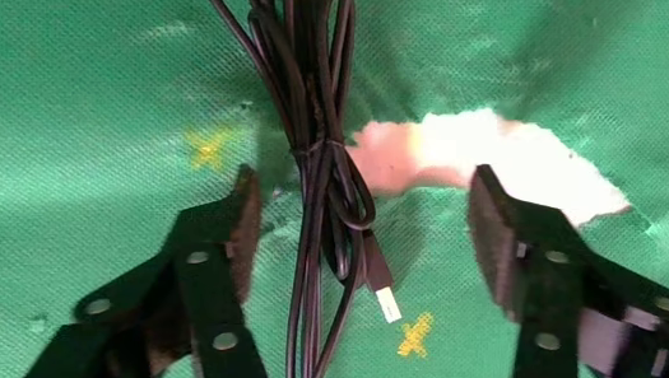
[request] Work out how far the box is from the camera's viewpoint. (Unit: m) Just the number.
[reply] not in view
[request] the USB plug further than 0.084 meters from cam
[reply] yes
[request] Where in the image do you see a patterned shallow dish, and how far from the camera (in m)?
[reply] not in this picture
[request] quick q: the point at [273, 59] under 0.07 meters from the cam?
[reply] no
